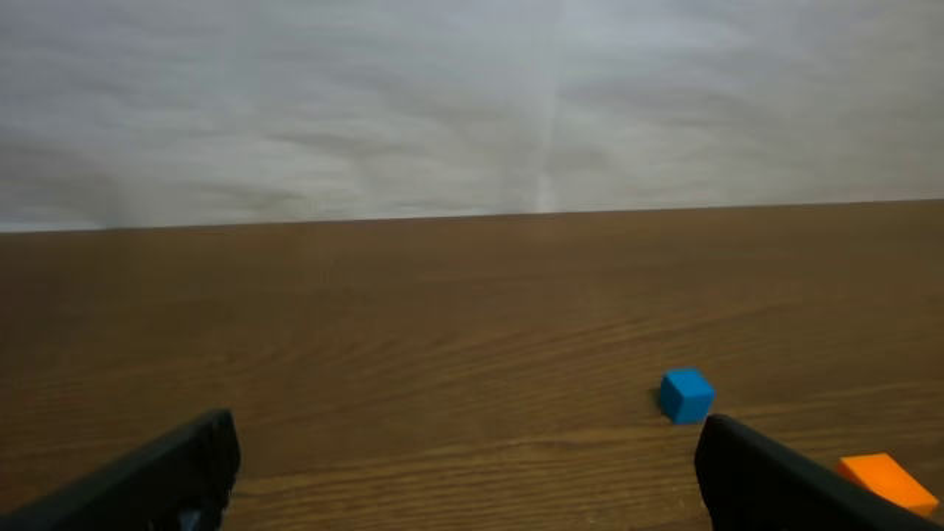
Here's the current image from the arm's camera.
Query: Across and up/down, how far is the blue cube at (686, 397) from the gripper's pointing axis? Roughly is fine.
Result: 6 inches to the right, then 6 inches down
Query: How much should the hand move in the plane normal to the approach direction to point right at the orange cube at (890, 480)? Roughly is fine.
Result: 8 inches to the right, then 5 inches down
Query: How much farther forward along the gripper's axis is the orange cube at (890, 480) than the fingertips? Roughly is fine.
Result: Approx. 4 inches
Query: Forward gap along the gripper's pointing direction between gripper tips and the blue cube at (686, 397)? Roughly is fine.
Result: Approx. 8 inches
